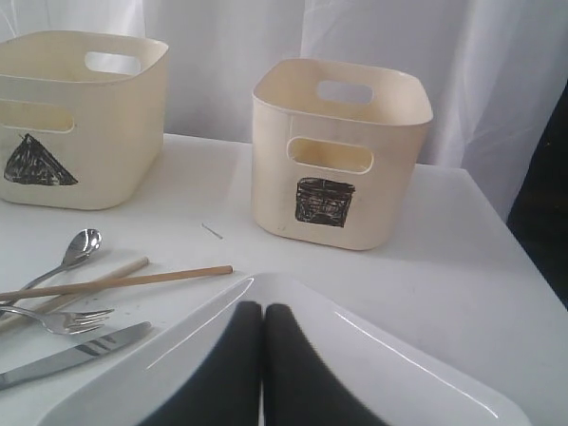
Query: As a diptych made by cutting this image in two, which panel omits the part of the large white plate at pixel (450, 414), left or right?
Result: left
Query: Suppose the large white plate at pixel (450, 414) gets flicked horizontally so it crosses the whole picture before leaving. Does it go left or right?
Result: left
